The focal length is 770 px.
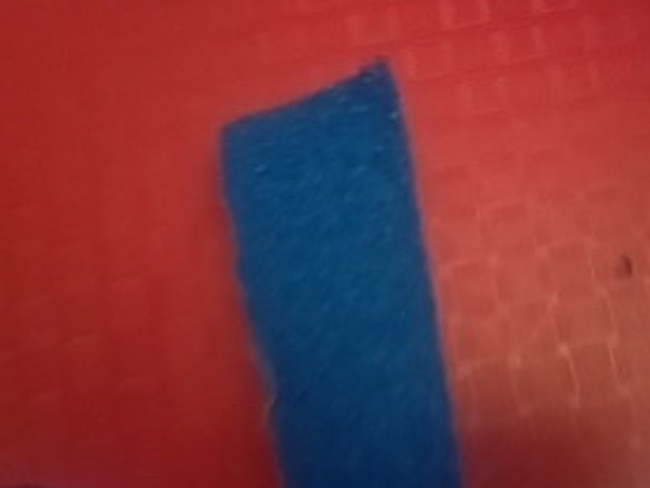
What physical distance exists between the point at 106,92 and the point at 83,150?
0.012 metres

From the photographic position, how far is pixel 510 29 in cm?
14.5

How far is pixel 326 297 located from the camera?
0.138 m

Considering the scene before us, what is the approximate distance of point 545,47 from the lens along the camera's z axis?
0.144 meters

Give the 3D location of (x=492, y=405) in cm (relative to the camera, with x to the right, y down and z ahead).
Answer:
(2.9, 2.8, 13.4)

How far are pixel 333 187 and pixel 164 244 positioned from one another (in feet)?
0.107

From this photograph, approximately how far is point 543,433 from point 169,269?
7.3 centimetres

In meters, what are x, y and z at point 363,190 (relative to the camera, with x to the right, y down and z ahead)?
(0.007, -0.010, 0.141)

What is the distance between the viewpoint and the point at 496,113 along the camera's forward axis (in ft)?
0.468

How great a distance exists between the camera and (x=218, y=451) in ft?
0.448

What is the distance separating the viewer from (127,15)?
0.498ft

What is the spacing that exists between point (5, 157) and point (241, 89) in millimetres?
47

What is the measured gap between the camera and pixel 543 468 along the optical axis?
132 millimetres

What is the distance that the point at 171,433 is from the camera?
0.138 metres

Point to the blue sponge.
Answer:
[340, 318]
